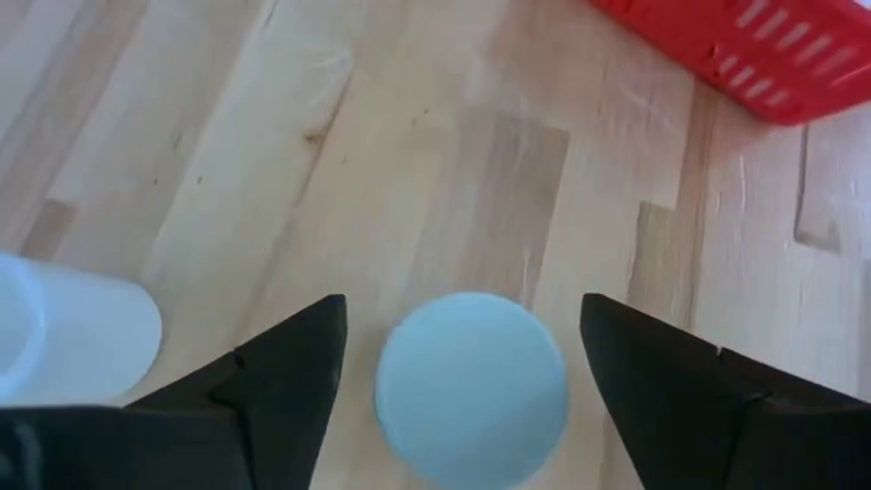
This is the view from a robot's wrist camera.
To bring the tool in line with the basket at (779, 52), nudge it right.
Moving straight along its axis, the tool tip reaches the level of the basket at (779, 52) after 59 mm.
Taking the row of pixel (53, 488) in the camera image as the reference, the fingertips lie above it.
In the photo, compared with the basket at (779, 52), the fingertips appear lower.
